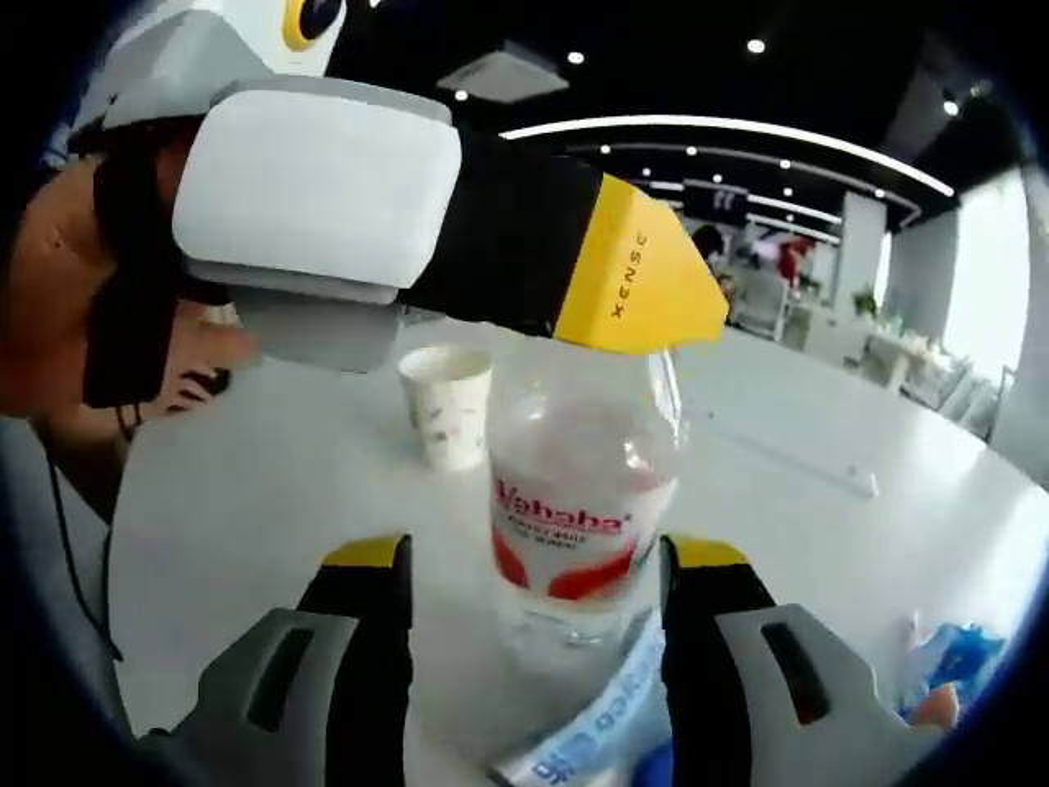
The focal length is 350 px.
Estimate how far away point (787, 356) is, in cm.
64.8
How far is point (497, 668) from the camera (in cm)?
12.5
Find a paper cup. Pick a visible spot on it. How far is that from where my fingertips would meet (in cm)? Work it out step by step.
Where the fingertips would meet: pixel (560, 529), depth ≈ 12.8 cm
Paper cup: pixel (445, 405), depth ≈ 23.2 cm
Forward = object depth − fingertip depth = 23.2 − 12.8 = 10.4 cm
Right of the fingertips ≈ -7.0 cm
Down from the fingertips ≈ -4.2 cm
Total distance = √(forward² + right² + down²) = √(10.4² + (-7.0)² + (-4.2)²) = 13.2 cm
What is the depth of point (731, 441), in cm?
32.0
